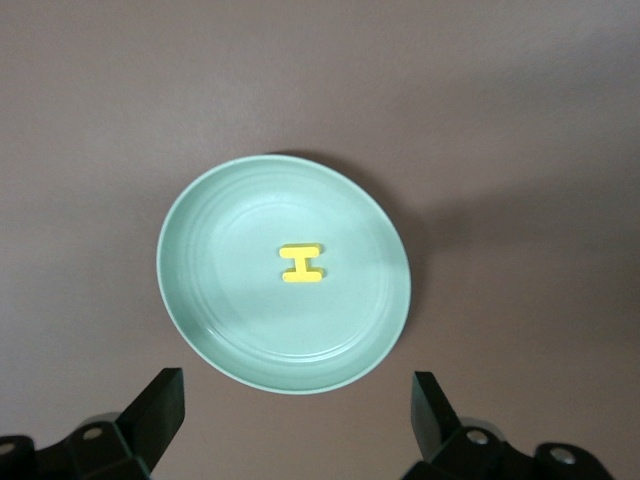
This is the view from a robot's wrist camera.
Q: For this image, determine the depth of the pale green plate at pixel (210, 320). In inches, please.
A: 13.3
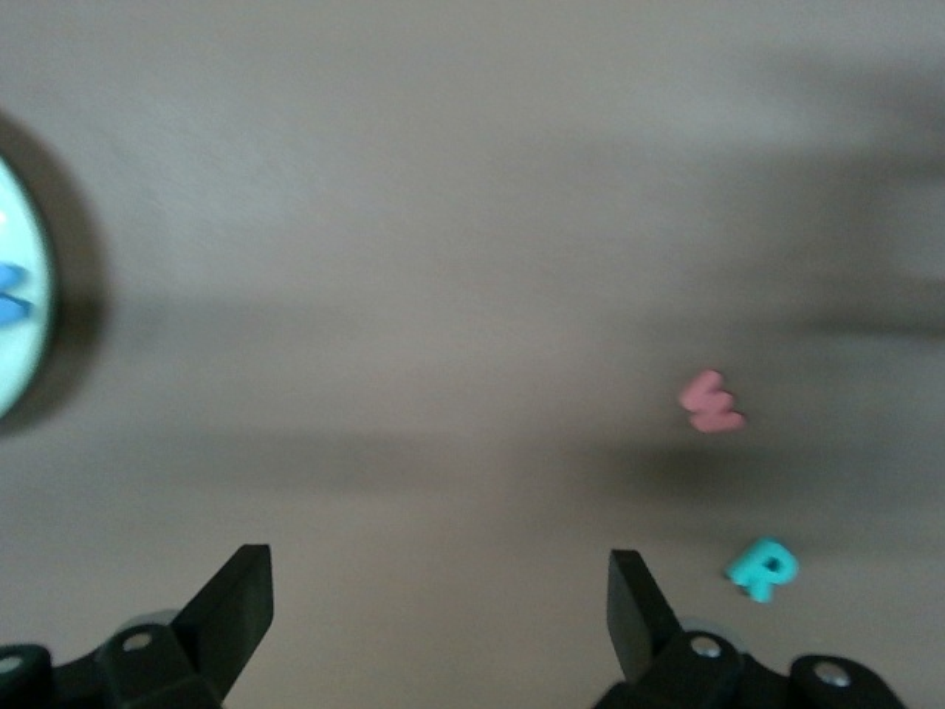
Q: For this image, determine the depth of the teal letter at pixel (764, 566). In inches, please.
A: 13.1
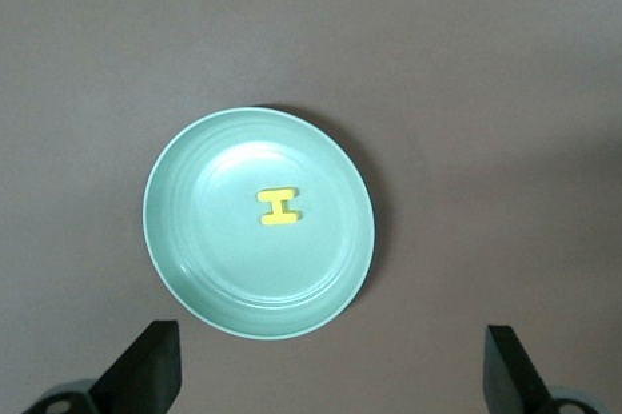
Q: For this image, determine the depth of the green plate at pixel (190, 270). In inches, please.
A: 18.0
